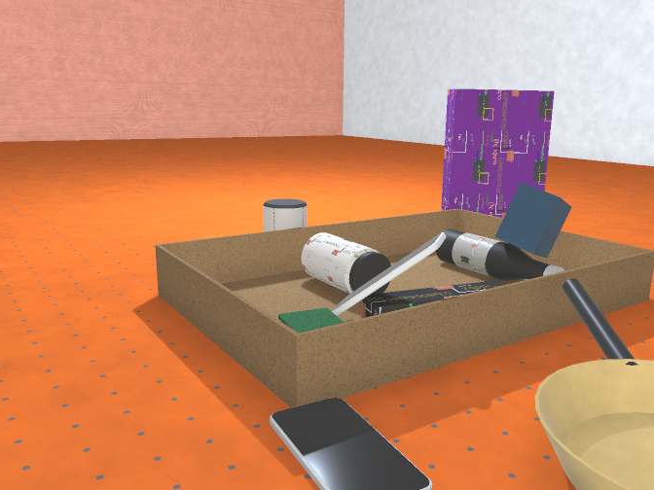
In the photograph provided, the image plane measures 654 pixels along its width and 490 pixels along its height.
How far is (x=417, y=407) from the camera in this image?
554mm

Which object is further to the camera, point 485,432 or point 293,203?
point 293,203

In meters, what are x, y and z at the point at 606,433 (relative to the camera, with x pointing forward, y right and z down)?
(0.502, 0.241, 0.162)

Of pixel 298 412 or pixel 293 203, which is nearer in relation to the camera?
pixel 298 412

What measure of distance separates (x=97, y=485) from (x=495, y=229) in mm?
830

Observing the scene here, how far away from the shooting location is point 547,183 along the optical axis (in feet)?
7.047

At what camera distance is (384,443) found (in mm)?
481

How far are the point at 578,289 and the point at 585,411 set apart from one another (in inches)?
7.59

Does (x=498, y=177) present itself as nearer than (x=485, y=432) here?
No

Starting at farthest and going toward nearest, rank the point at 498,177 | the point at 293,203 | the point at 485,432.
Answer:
the point at 498,177 → the point at 293,203 → the point at 485,432

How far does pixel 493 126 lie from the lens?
1152mm

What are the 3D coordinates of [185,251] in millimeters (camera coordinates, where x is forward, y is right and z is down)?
(875, -205, 9)

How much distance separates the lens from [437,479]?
0.448 meters

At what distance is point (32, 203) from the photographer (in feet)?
5.244

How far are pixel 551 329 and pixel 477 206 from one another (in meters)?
0.485

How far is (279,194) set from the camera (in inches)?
70.74

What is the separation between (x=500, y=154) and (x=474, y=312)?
60.1 centimetres

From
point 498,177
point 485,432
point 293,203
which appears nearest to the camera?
point 485,432

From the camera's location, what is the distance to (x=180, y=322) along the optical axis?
767 mm

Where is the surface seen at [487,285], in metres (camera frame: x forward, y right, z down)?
(0.793, 0.216, 0.054)

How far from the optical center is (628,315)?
79.7 centimetres

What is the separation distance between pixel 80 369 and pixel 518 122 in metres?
0.899

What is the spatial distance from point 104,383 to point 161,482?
18.8 cm
